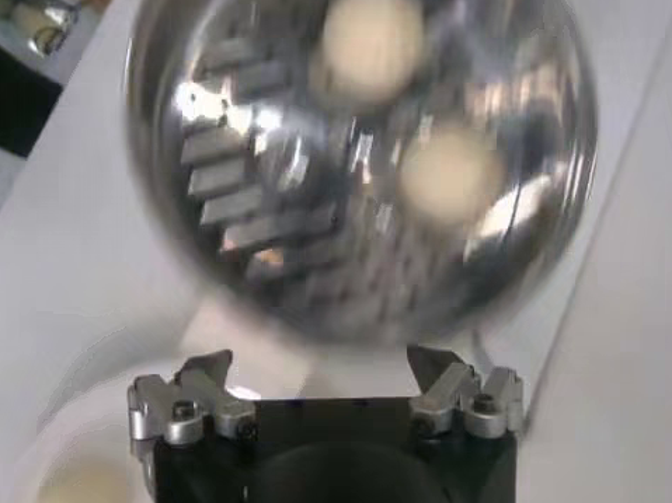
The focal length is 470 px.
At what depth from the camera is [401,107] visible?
35.2cm

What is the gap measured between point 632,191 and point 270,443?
532mm

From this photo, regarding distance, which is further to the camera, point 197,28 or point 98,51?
point 98,51

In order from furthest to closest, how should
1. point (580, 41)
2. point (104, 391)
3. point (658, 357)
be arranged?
point (658, 357), point (104, 391), point (580, 41)

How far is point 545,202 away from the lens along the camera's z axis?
1.001ft

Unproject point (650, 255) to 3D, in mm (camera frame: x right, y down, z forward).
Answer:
(333, 5, 510)

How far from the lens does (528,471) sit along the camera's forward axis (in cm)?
50.2

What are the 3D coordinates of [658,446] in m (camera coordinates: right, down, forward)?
(0.319, 0.193, 0.474)

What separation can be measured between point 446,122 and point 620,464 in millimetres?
382

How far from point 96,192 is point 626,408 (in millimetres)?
581

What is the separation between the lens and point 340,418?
153mm

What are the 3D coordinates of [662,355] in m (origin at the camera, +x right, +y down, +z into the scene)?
(0.337, 0.107, 0.495)

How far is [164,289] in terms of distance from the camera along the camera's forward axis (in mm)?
462

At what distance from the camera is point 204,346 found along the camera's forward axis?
1.523 ft

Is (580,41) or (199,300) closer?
(580,41)

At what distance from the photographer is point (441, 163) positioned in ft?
1.078

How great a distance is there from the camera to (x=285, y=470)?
12.3 cm

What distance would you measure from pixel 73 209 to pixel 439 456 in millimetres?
443

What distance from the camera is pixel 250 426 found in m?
0.143

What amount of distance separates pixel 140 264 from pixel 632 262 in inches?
20.24

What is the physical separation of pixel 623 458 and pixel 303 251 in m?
0.391

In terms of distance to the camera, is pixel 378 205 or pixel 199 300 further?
pixel 199 300

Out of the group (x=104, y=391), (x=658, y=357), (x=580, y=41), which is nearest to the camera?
(x=580, y=41)
